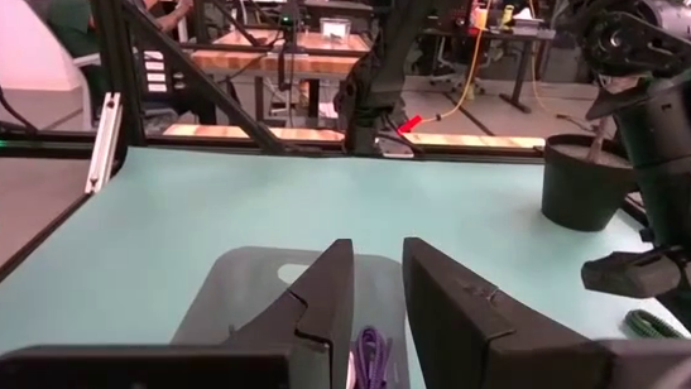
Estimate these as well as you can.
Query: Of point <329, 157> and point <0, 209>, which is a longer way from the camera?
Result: point <329, 157>
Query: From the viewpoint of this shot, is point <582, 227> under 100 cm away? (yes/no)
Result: yes
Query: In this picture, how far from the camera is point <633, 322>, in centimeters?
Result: approximately 36.1 cm
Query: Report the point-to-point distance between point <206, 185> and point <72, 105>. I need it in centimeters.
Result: approximately 345.8 cm
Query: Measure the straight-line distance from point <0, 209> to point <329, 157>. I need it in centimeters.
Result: approximately 42.2 cm
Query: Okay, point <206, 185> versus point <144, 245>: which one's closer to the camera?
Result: point <144, 245>
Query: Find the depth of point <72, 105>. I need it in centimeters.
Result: approximately 327.4 cm
